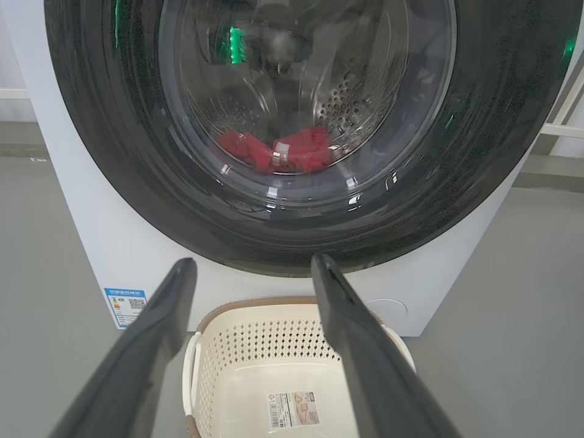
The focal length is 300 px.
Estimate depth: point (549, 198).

44.9 inches

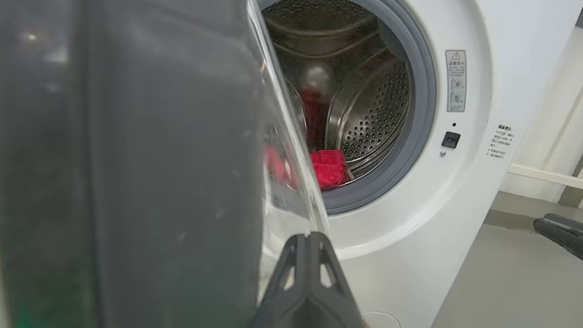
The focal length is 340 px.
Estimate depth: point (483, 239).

43.4 inches

